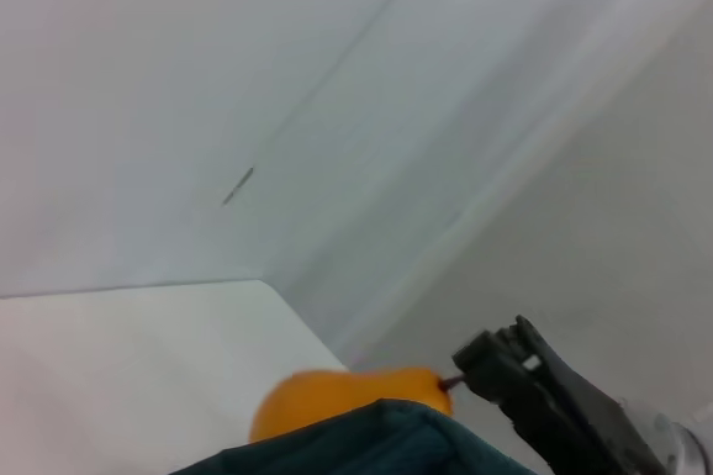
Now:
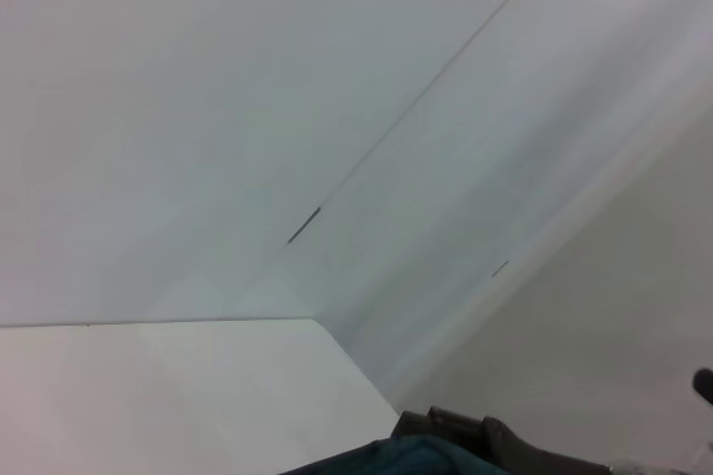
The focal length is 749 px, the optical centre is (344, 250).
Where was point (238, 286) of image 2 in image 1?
[174, 250]
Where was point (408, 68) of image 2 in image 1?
[338, 20]
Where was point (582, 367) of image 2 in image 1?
[534, 321]
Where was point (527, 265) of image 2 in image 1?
[479, 223]
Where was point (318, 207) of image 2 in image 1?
[254, 167]
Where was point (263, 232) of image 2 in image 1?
[195, 193]
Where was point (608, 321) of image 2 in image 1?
[559, 276]
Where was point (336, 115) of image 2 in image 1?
[263, 69]
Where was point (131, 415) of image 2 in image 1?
[57, 383]
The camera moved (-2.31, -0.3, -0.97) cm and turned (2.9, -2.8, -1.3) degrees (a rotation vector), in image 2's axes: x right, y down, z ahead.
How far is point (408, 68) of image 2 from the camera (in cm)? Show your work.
In image 1: (338, 20)
Lens distortion: small
With the camera's turn undone = (338, 20) rotated by (-2.9, 2.8, 1.3) degrees = (379, 61)
Parallax in x = 379 - 408 = -29 px
Pixels from centre = 379 - 344 = 35 px
Depth = (focal length * move right - pixels from centre * move ahead) / parallax = (749 * (-2.31) - 35 * (-0.97)) / (-29) = (-1730.19 - (-33.95)) / (-29) = -1696.24 / (-29) = 58.5 cm
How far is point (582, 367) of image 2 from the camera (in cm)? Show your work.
In image 1: (534, 321)
Lens distortion: small
With the camera's turn undone = (534, 321) rotated by (-2.9, 2.8, 1.3) degrees = (573, 366)
Parallax in x = 573 - 582 = -9 px, too small to triangulate
Depth ≈ 169.0 cm
